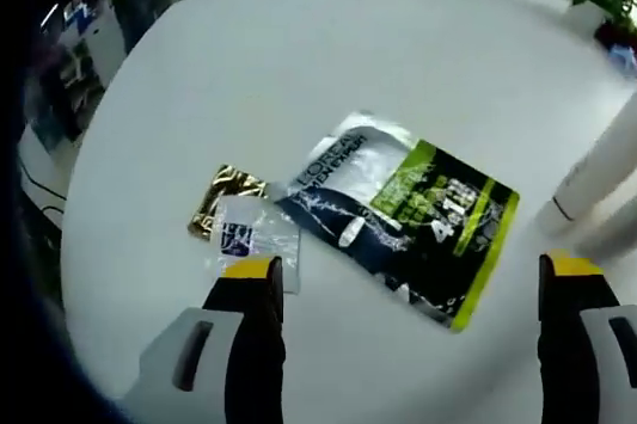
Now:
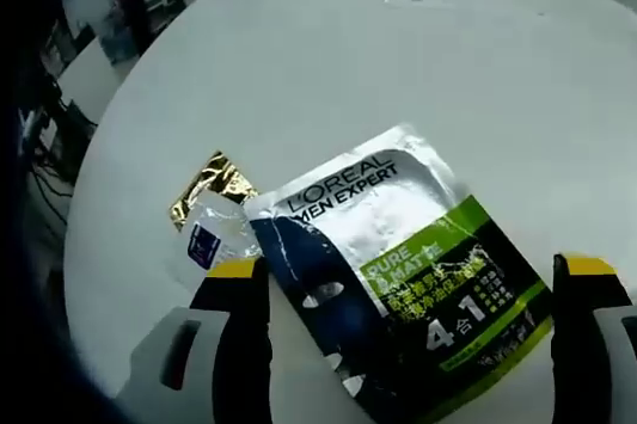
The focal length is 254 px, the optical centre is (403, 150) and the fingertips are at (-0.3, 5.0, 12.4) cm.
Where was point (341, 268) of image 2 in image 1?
[356, 207]
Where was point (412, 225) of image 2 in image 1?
[391, 166]
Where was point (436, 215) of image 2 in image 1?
[404, 156]
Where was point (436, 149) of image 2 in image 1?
[388, 119]
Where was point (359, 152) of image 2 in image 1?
[335, 134]
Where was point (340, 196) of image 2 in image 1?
[335, 163]
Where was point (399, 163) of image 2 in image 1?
[366, 133]
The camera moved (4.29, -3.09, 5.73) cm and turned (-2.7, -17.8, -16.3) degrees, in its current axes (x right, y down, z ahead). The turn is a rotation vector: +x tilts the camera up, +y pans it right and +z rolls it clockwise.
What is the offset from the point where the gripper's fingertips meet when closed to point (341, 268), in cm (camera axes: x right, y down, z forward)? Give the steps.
In image 1: (356, 207)
Lens distortion: significant, but it mostly cancels in the depth
With the camera's turn undone = (356, 207) rotated by (2.7, 17.8, 16.3) degrees = (423, 190)
Parallax in x = 423 − 341 = 82 px
Pixels from centre = 423 − 403 = 20 px
Depth = (focal length × move right − pixels from centre × move ahead) / parallax = (254 × 4.29 − 20 × 5.73) / 82 = (1089.66 − 114.6) / 82 = 975.06 / 82 = 11.9 cm
Right of the camera ≈ -3.2 cm
Down from the camera ≈ 6.1 cm
From the fingertips = (right, down, depth) − fingertips = (-3.2, 6.1, 11.9) − (-0.3, 5.0, 12.4) = (-2.9, 1.1, -0.5) cm
Would the fingertips close on that exact spot? maybe
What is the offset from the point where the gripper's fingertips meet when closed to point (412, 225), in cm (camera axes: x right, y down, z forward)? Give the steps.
In image 1: (391, 166)
Lens distortion: small
With the camera's turn undone = (391, 166) rotated by (2.7, 17.8, 16.3) degrees = (468, 162)
Parallax in y = 162 − 225 = -63 px
Pixels from centre = 162 − 150 = 12 px
Depth = (focal length × move down − pixels from centre × move ahead) / parallax = (254 × (-3.09) − 12 × 5.73) / (-63) = (-784.86 − 68.76) / (-63) = -853.62 / (-63) = 13.5 cm
Right of the camera = (x − centre x) × depth / focal length = (412 − 403) × 13.5 / 254 = 0.5 cm
Down from the camera = (y − centre y) × depth / focal length = (225 − 150) × 13.5 / 254 = 4.0 cm
From the fingertips = (right, down, depth) − fingertips = (0.5, 4.0, 13.5) − (-0.3, 5.0, 12.4) = (0.8, -1.0, 1.1) cm
Would the fingertips close on that exact spot? maybe
